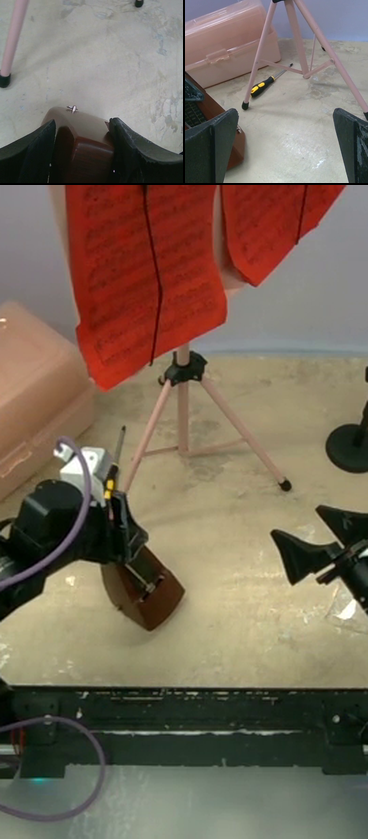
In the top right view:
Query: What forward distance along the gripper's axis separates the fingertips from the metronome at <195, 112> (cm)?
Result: That'd be 7.3 centimeters.
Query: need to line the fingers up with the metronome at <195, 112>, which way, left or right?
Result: Left.
